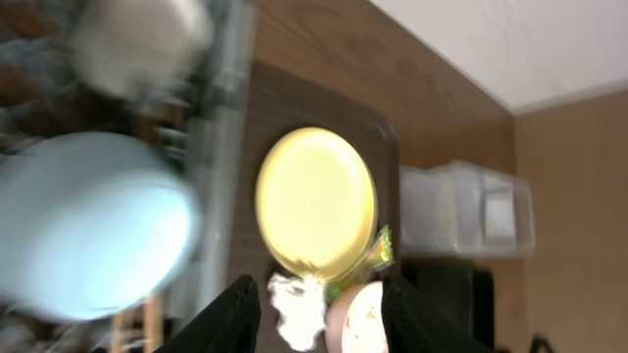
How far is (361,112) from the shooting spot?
18.99 inches

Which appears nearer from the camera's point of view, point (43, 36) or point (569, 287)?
point (43, 36)

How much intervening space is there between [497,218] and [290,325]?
0.553 metres

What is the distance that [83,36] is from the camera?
21.9 cm

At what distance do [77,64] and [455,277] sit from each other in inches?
25.19

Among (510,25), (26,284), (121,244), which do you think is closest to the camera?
(26,284)

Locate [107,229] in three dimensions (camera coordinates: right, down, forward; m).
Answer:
(-0.113, 0.029, 0.171)

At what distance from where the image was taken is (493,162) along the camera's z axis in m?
0.797

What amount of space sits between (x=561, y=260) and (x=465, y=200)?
402 millimetres

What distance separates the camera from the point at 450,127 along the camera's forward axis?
672 millimetres

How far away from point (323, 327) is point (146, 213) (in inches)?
10.75

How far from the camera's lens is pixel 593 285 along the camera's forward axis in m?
0.769

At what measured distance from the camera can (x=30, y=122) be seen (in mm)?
236

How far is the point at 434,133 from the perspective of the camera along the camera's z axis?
62.3 centimetres

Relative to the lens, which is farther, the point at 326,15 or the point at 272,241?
the point at 326,15

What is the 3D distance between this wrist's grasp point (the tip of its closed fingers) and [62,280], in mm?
142

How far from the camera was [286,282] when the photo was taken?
0.349 metres

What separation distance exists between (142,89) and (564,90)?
99.9cm

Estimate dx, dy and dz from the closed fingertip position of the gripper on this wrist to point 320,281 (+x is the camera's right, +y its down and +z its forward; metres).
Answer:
(0.006, 0.092, 0.285)

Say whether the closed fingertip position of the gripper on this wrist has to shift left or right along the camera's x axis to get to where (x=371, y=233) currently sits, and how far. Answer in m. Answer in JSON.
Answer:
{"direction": "right", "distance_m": 0.077}

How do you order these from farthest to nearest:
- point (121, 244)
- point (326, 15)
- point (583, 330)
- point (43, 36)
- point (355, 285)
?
point (583, 330)
point (326, 15)
point (355, 285)
point (43, 36)
point (121, 244)

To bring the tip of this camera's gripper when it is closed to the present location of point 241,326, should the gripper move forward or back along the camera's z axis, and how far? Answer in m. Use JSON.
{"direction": "back", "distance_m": 0.019}

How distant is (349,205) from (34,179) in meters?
0.343

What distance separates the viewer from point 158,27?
0.696ft

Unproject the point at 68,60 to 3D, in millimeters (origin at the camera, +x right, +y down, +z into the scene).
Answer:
(-194, -91, 247)

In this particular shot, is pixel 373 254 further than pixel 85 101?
Yes

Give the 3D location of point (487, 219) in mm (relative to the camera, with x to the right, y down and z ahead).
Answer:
(380, 94, 705)
